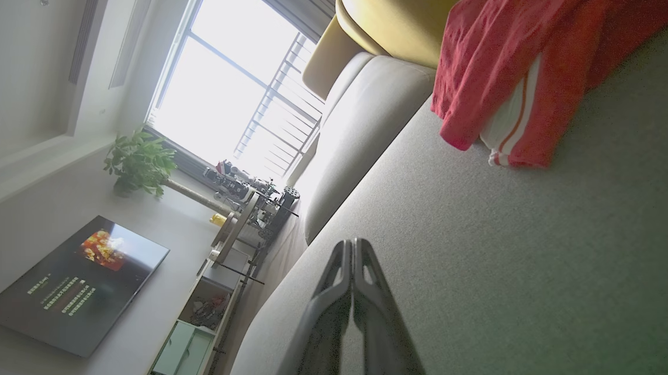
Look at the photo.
(1) Would a gripper starting at the right edge of the image have less or more risk of hitting the red cloth at pixel 575,26 than one at the left edge?
Solution: more
(2) With x increasing rightward, is the step dx from the wall-mounted television to the image centre positive?
Solution: yes
